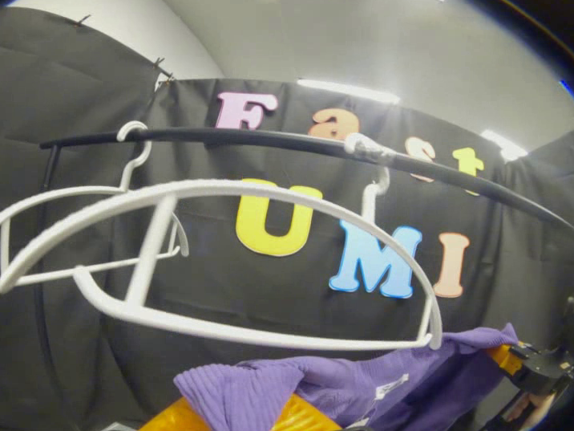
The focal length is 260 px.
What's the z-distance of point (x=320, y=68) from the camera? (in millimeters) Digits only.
2791

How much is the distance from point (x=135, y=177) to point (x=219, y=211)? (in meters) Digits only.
0.430

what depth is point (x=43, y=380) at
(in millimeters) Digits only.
420

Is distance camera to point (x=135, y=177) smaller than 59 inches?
yes

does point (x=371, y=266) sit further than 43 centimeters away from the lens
yes

